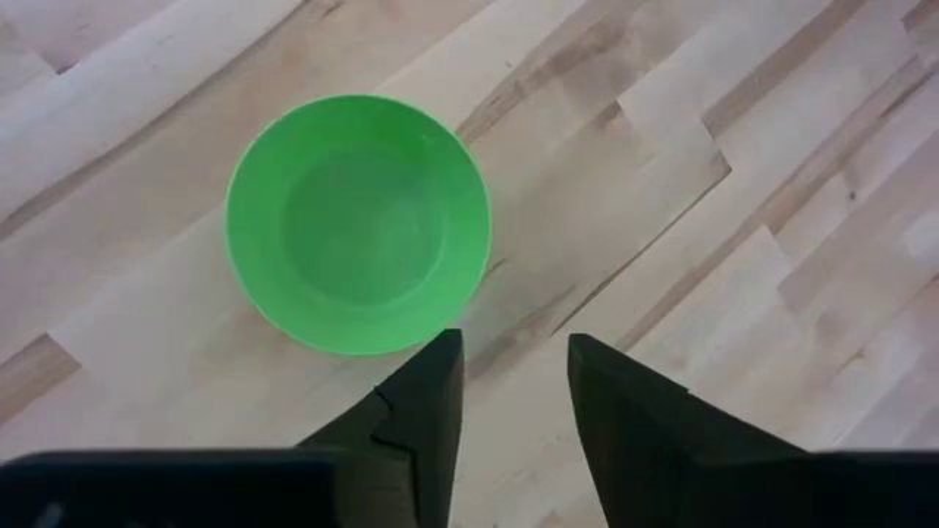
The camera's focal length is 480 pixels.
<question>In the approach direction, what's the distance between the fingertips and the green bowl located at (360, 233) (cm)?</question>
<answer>15.3cm</answer>
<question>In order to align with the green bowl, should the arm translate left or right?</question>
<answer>left</answer>
